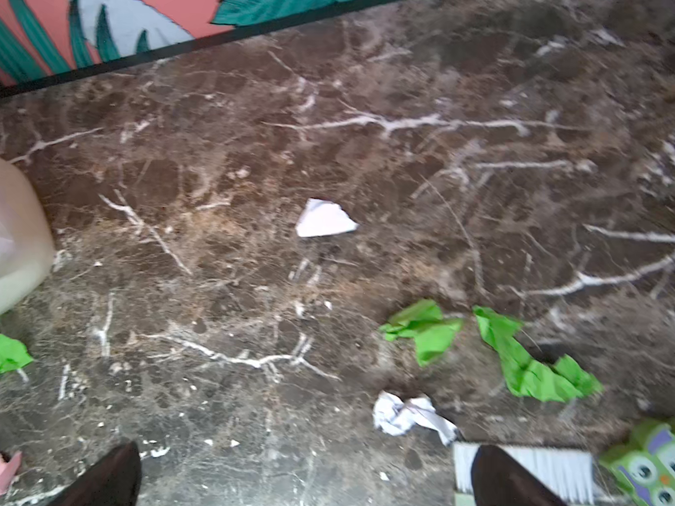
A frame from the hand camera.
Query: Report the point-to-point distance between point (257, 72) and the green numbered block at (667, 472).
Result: approximately 52.2 centimeters
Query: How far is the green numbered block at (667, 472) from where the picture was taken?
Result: approximately 27.1 centimeters
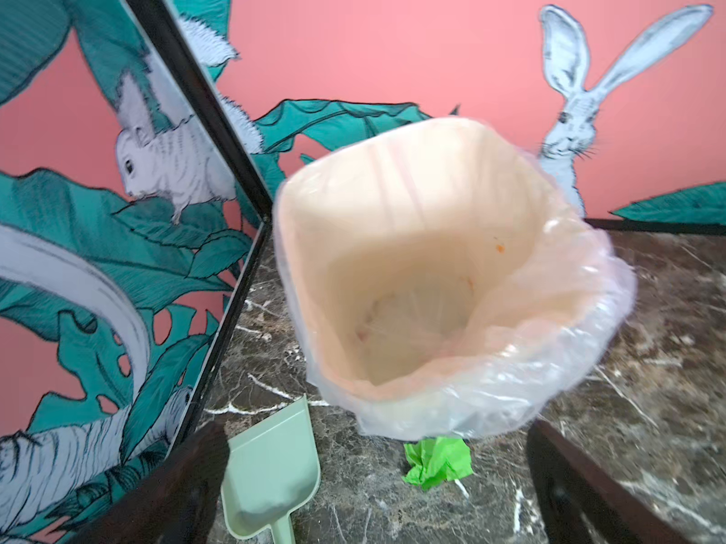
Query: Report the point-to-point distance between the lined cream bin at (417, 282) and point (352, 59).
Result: approximately 31.2 centimeters
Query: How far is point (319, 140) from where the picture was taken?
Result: approximately 51.3 centimeters
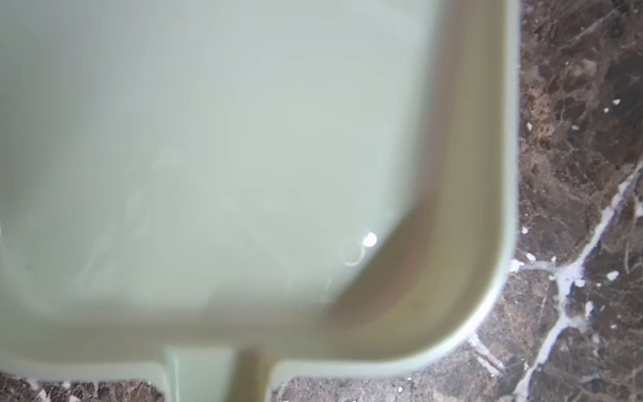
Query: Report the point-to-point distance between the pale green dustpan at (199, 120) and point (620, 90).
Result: approximately 30.9 centimeters
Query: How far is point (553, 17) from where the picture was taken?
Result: approximately 31.6 centimeters
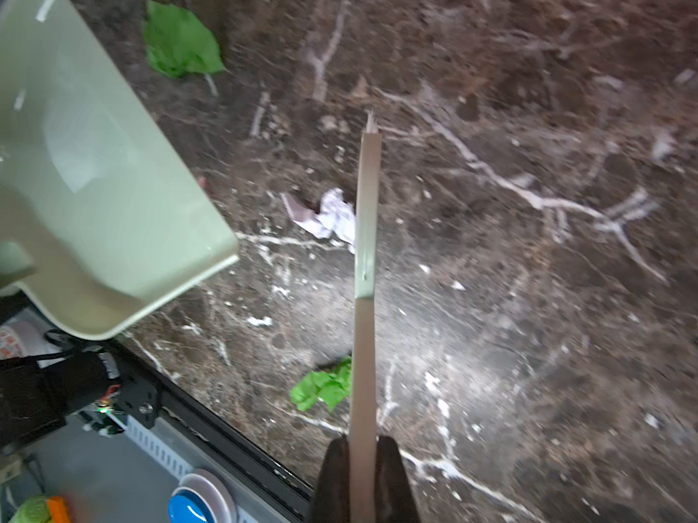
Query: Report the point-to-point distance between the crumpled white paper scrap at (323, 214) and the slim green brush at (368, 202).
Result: approximately 18.3 centimeters
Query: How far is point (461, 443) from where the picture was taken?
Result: approximately 27.7 centimeters
